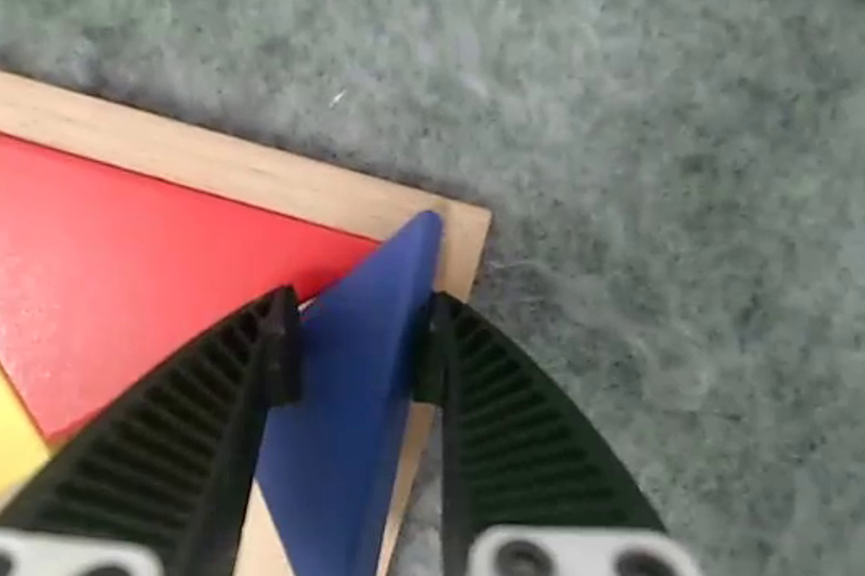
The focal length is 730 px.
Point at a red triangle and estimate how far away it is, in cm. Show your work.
Pixel: (88, 268)
Edge pixels: (37, 422), (111, 166)
Span in pixels = sqrt((111 - 37)^2 + (422 - 166)^2) = 266 px
Real span ≈ 4.6 cm
Depth = focal length * real span / span in pixels = 730 * 4.6 / 266 = 12.6 cm
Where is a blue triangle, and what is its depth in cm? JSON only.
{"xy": [330, 451], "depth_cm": 11.5}
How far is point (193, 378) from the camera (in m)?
0.100
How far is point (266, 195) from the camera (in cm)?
12.3
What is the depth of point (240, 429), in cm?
9.7
